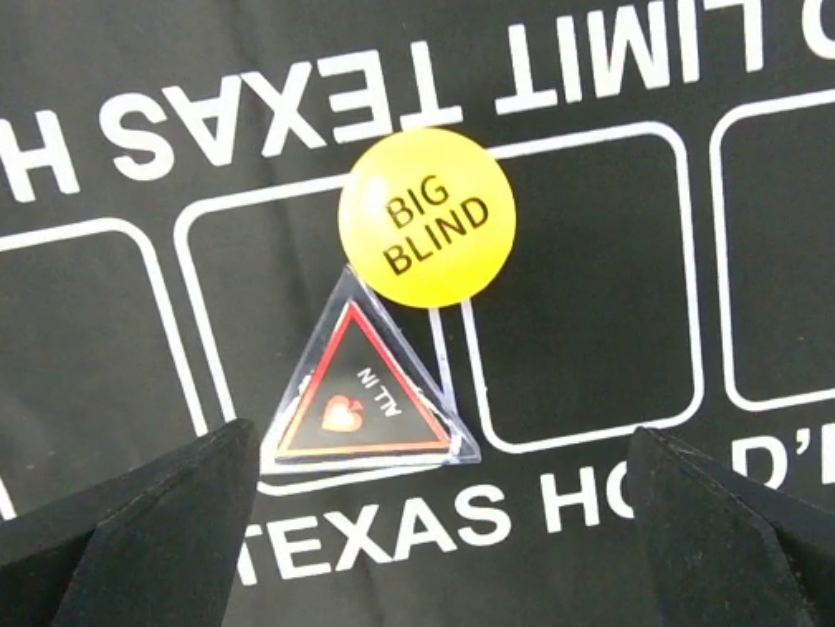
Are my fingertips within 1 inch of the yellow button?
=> no
